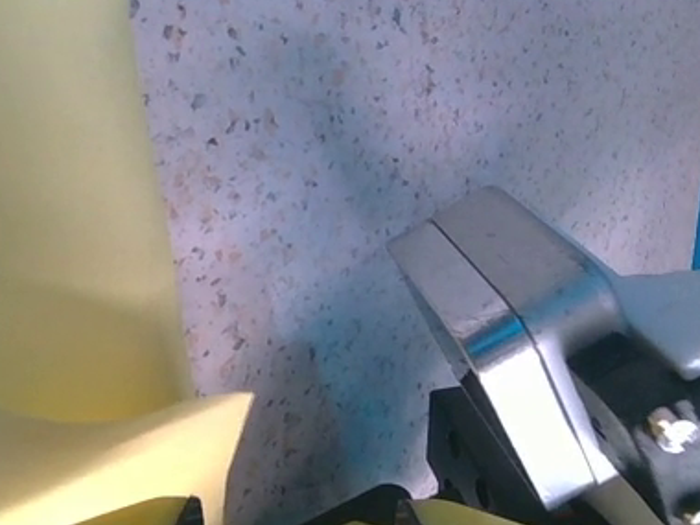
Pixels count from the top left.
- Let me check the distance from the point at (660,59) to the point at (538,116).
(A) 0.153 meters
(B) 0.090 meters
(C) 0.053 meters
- (A)
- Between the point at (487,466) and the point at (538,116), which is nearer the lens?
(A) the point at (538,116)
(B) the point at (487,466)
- (B)
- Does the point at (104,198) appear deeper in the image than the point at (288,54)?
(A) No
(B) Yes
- (A)
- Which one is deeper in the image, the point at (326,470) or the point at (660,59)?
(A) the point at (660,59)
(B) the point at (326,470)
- (A)
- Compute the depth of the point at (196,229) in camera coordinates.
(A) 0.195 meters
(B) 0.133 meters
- (B)
